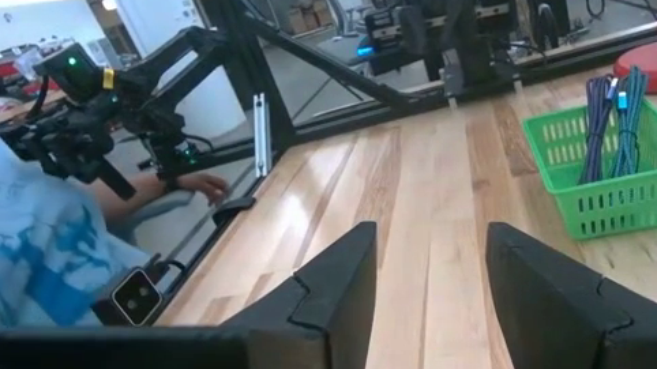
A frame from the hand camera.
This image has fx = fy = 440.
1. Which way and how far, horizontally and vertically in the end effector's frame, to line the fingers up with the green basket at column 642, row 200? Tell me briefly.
It's 169 mm right and 80 mm down.
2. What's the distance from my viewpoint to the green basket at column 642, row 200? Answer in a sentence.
From the viewpoint of this photo, the green basket is 313 mm away.
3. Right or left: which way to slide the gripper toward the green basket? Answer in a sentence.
Relative to the end effector, the green basket falls on the right.
